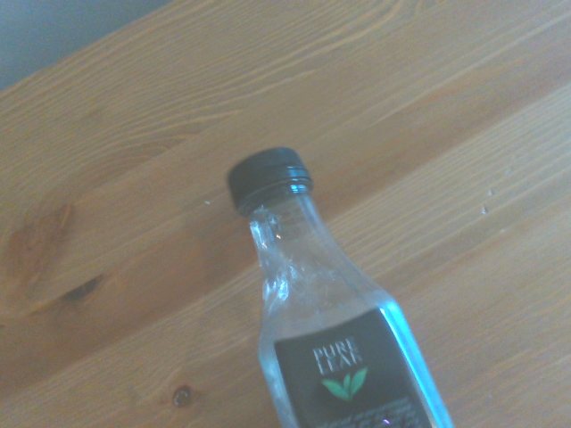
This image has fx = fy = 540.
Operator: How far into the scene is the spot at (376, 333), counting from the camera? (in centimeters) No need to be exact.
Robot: Looks like 22cm.
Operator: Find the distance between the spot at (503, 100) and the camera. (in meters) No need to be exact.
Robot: That's 0.31m.
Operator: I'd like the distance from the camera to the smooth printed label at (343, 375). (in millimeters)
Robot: Close to 216mm.
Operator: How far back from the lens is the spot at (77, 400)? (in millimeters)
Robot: The camera is 281mm from the spot at (77, 400).
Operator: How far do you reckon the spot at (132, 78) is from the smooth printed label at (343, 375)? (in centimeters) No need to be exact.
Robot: 22cm
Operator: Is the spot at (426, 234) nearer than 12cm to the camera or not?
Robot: No
